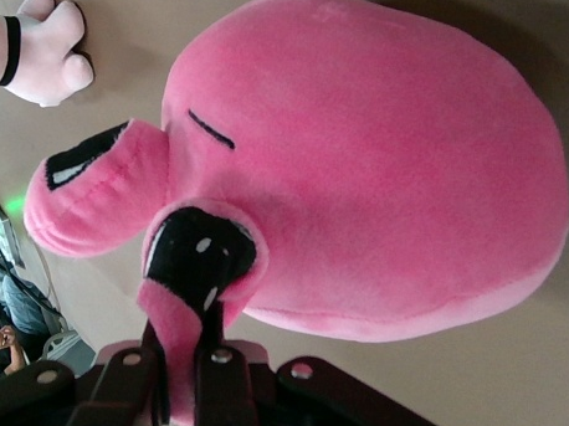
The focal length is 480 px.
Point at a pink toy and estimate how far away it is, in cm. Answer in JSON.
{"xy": [350, 173], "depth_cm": 17.0}
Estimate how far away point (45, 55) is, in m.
0.491
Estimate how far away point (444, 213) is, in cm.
16.6
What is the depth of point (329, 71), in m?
0.182
